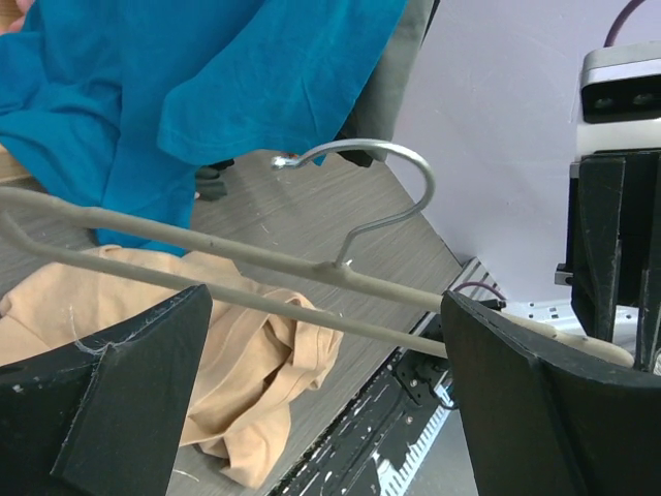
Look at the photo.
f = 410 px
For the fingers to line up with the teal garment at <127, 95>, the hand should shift 19.3 centimetres left.
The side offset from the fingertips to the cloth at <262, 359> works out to 6.5 centimetres left.
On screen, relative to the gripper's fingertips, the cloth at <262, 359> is lower.
